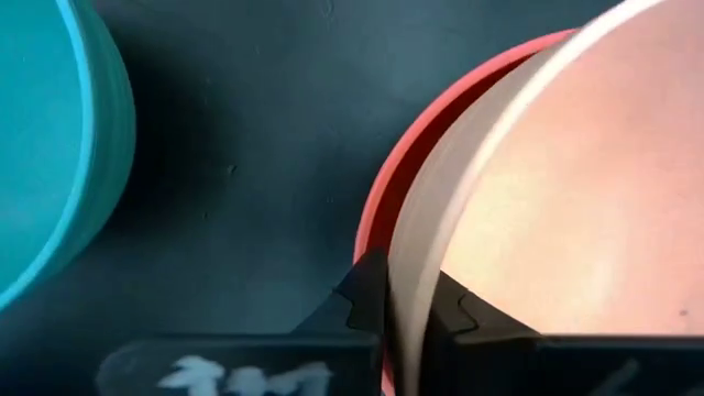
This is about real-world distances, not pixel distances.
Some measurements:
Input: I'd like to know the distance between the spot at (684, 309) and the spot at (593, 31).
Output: My estimate is 4.6 in.
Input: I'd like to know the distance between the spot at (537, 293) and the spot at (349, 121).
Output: My estimate is 4.2 in.
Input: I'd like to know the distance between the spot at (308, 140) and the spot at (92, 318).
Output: My estimate is 5.4 in.
